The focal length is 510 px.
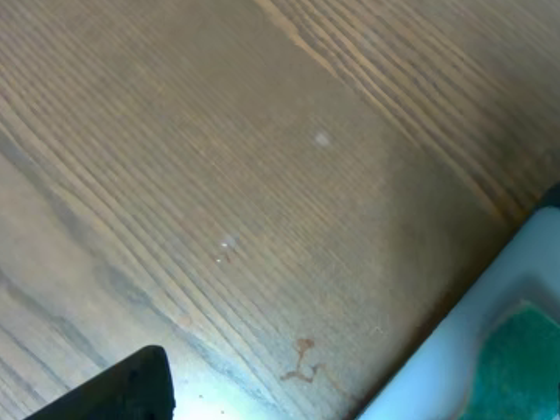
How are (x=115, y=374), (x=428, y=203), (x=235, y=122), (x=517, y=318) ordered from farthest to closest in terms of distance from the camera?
1. (x=235, y=122)
2. (x=428, y=203)
3. (x=517, y=318)
4. (x=115, y=374)

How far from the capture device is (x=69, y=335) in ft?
1.088

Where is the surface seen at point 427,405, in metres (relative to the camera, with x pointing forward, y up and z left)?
(0.297, -0.118, -0.089)

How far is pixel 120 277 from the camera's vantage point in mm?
337

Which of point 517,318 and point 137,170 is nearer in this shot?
point 517,318

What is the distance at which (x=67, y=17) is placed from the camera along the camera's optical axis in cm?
38.2

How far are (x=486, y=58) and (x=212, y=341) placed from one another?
0.888 feet

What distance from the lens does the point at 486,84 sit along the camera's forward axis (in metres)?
0.343

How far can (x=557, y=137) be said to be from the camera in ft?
1.080

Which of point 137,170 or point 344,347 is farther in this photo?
point 137,170

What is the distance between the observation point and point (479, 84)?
343mm

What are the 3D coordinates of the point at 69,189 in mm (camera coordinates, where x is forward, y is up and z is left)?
(353, 14, 133)

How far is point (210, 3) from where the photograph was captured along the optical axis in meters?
0.376

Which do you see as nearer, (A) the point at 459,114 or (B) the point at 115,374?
(B) the point at 115,374

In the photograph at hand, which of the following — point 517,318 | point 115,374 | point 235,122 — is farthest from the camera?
point 235,122

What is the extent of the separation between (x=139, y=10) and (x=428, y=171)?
237 mm

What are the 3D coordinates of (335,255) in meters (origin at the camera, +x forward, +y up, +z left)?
(0.326, -0.029, -0.036)

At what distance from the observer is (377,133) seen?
0.342 m

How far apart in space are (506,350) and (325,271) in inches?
4.81

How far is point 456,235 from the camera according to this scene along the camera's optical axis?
32.1 cm

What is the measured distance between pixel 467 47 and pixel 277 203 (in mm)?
179

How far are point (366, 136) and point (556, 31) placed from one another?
16.9 cm

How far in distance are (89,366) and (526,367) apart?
26.3cm
